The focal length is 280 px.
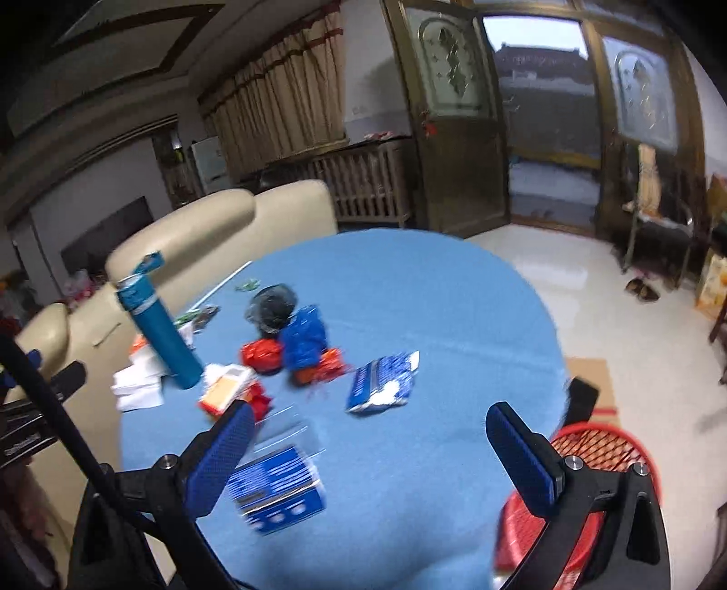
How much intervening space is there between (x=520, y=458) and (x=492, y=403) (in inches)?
9.93

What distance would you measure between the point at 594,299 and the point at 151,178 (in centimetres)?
515.0

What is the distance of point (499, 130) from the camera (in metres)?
1.720

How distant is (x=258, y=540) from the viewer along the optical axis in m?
0.208

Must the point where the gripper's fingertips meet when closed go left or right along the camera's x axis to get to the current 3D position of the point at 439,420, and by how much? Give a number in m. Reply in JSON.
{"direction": "right", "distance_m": 0.082}

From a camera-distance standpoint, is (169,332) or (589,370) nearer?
(169,332)

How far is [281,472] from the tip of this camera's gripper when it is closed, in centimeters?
17.4

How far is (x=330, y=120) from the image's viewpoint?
2475mm

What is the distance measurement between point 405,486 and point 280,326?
29.3 centimetres

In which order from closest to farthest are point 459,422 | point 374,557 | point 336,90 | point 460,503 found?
point 374,557 < point 460,503 < point 459,422 < point 336,90

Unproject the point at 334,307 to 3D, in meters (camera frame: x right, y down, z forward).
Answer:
(-0.063, -0.024, 0.530)

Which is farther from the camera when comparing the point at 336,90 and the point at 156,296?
the point at 336,90

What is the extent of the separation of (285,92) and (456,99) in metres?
2.147

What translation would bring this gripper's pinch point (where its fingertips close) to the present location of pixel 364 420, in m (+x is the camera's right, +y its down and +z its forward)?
(-0.005, 0.084, 0.192)

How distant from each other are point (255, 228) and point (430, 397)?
808 millimetres

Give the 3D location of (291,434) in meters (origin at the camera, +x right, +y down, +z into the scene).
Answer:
(-0.094, 0.143, 0.321)

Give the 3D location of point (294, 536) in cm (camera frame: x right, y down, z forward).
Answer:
(-7.3, 21.9, 21.3)

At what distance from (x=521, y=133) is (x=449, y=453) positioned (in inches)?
106.22

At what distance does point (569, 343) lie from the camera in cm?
108.2

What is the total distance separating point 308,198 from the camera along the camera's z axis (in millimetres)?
1009

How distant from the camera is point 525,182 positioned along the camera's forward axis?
7.003 feet

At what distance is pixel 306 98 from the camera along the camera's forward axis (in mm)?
2362

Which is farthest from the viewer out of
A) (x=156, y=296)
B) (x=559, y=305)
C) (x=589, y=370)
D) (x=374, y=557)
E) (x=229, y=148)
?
(x=229, y=148)

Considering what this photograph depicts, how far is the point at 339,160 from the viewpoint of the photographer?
2081 millimetres

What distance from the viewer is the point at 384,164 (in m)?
1.918

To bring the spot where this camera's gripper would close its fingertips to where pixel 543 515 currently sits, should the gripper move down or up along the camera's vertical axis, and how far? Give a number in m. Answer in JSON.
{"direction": "down", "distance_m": 0.021}

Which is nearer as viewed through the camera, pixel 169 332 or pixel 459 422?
pixel 459 422
